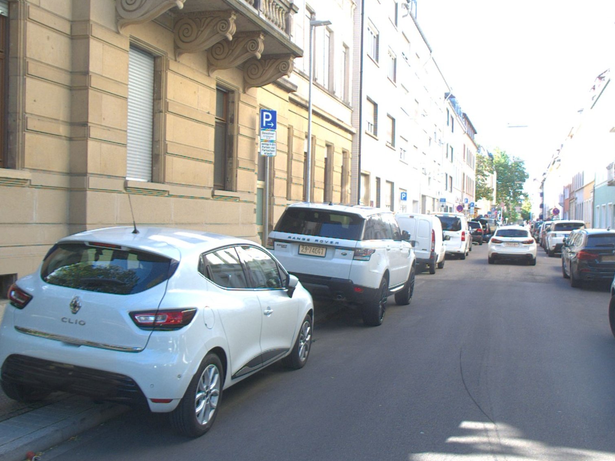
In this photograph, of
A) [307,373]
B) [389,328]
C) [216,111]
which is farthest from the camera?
[216,111]

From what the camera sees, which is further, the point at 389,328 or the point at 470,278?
the point at 470,278

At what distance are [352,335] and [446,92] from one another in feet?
165

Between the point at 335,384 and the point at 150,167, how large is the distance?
5870 mm

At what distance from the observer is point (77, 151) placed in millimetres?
9226

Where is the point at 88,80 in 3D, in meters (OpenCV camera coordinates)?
(-3.05, -1.99, 9.18)

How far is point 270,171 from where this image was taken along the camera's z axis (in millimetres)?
17004

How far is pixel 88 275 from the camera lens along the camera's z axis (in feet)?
15.8

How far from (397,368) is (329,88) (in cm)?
1763

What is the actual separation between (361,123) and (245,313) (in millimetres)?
21781

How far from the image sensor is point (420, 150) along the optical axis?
146 ft

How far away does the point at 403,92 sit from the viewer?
38.7 meters

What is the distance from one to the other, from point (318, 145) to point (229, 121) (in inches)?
323

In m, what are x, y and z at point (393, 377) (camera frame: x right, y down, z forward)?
(0.89, 1.47, 6.88)

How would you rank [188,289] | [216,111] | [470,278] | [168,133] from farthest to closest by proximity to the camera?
[470,278]
[216,111]
[168,133]
[188,289]

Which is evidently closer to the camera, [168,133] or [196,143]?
[168,133]

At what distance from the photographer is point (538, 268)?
23.2 m

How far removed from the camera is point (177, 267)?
4890 mm

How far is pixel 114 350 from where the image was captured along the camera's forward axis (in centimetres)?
459

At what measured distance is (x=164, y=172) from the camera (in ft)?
36.8

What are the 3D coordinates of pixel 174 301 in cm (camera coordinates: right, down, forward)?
(-95, 48, 473)

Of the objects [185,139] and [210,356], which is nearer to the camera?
[210,356]

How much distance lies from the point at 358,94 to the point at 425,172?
22.0m
